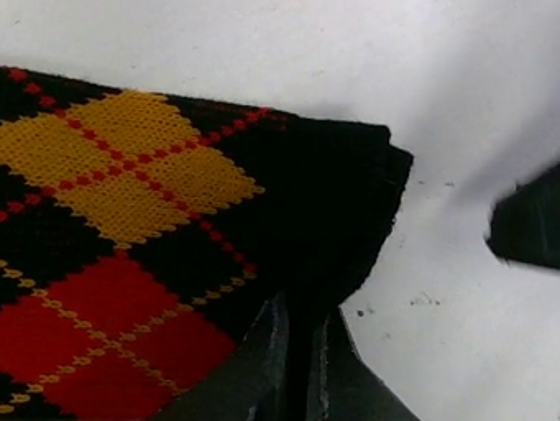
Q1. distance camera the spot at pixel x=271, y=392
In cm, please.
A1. 9.1

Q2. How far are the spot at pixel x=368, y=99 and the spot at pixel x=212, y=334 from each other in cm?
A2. 7.7

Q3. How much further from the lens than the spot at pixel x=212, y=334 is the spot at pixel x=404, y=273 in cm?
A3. 3.0

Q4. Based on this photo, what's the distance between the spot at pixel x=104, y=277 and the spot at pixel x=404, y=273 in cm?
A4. 7.9

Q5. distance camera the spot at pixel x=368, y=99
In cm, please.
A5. 17.5

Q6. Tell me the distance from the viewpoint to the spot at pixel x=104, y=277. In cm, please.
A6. 13.7

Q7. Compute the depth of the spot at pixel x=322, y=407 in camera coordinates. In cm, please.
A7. 8.5

